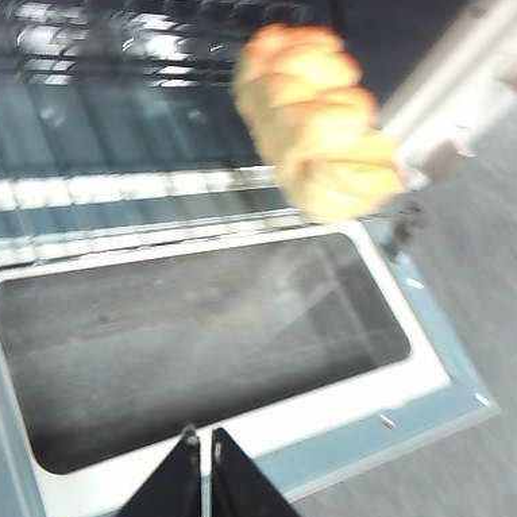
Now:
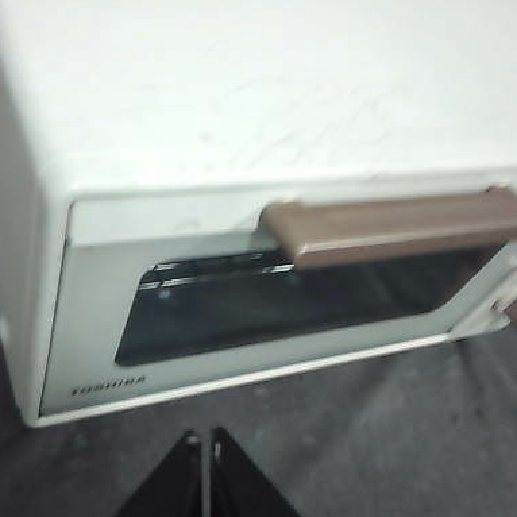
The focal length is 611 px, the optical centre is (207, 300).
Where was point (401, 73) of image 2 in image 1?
out of view
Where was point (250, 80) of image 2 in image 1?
out of view
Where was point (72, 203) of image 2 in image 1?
out of view
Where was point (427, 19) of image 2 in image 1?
out of view
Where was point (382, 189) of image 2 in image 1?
out of view
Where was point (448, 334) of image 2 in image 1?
hidden
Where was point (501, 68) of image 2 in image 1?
out of view
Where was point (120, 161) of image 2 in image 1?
out of view
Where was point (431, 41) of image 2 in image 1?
out of view
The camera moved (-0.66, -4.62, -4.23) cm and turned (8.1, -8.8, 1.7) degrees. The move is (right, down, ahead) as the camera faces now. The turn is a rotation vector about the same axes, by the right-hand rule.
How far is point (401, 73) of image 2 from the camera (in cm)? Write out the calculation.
In image 1: out of view, so can't triangulate
Depth ≈ 29.3 cm
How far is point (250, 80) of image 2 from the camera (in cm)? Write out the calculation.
In image 1: out of view, so can't triangulate
Depth ≈ 25.2 cm
